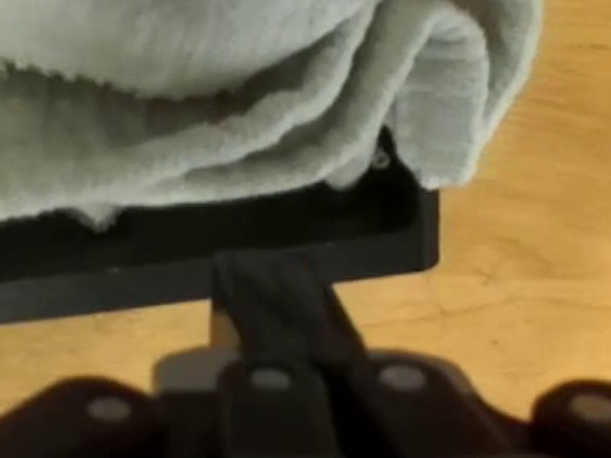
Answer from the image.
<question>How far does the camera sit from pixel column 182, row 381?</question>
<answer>approx. 5.7 in</answer>
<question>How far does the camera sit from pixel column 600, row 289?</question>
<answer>approx. 17.0 in</answer>
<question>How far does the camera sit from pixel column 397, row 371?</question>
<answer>approx. 5.3 in</answer>
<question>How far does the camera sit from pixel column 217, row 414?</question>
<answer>approx. 4.9 in</answer>
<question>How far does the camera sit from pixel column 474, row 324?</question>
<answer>approx. 16.9 in</answer>
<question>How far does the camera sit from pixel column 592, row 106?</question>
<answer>approx. 15.6 in</answer>
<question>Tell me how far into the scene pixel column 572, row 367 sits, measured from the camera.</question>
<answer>approx. 17.5 in</answer>
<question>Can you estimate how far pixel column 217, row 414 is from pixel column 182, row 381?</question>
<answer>approx. 0.8 in</answer>
